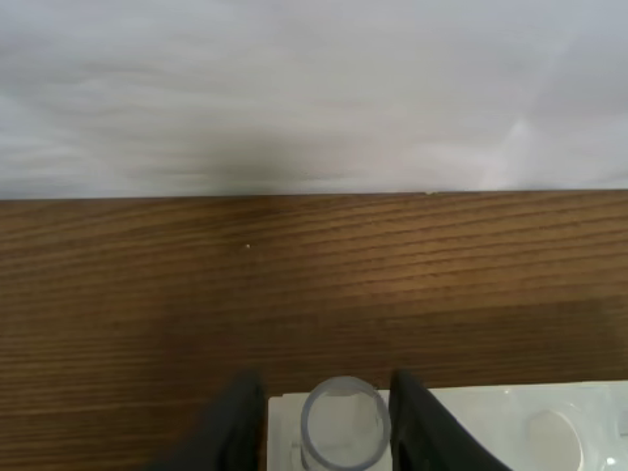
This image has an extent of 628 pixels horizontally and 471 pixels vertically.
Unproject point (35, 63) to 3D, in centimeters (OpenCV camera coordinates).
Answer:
(-12.6, -7.8, 19.3)

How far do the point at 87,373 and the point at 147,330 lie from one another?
0.110ft

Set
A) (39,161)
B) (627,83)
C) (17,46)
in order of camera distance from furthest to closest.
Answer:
(39,161) → (627,83) → (17,46)

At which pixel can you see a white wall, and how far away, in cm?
(331, 92), 21.1 cm

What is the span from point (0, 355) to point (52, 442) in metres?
0.056

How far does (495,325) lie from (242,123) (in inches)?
6.82

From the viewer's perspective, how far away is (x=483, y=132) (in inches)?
9.29

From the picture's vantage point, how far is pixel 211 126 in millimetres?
228

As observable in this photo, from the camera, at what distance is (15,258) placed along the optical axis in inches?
9.65

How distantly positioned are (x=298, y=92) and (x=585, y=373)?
8.04 inches

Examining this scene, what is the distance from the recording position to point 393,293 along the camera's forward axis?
0.235 meters

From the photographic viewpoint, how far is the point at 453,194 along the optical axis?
0.903 ft

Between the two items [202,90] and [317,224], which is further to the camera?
[317,224]

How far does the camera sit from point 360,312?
0.229 meters

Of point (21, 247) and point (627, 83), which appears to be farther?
point (21, 247)

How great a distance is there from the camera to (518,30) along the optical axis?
187 millimetres

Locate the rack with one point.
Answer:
[522, 427]

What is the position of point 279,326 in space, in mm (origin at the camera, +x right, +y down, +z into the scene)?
(-18, 48, 224)

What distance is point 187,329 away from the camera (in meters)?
0.223
